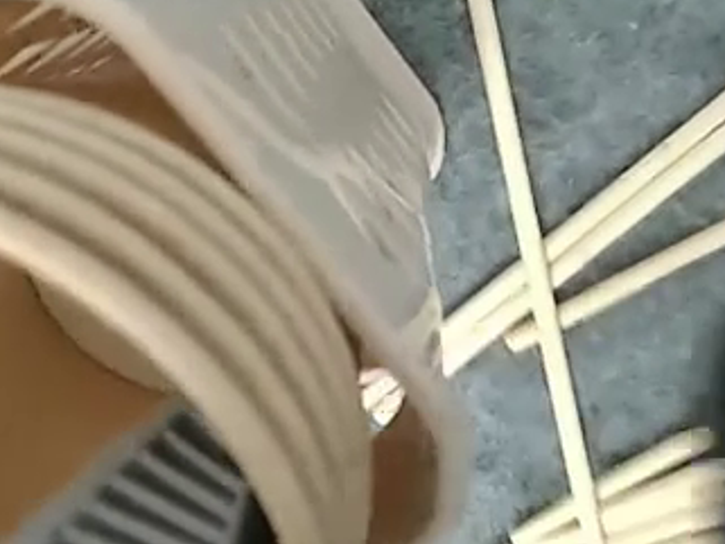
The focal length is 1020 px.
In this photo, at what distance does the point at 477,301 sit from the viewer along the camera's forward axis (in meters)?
0.259

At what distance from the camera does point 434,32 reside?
250mm

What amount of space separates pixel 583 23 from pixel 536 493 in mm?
120

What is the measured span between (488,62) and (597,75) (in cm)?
2.7

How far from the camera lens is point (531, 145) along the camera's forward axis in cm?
25.1

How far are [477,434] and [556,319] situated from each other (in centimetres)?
3.7

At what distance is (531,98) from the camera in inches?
9.78

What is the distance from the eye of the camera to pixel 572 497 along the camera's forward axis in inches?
10.38

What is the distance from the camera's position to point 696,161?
0.241 metres

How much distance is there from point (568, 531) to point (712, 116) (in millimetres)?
113

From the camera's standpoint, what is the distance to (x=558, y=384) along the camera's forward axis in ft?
0.847

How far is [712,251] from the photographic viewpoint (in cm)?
24.5

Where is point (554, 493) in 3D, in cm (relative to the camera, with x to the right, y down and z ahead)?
(5.0, 5.7, 26.4)

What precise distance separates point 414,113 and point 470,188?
2.5 centimetres

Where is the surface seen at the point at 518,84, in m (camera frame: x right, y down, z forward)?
(0.039, -0.046, 0.249)

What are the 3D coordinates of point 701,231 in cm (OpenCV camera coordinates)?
(8.3, -1.0, 24.5)

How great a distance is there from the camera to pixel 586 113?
0.807ft
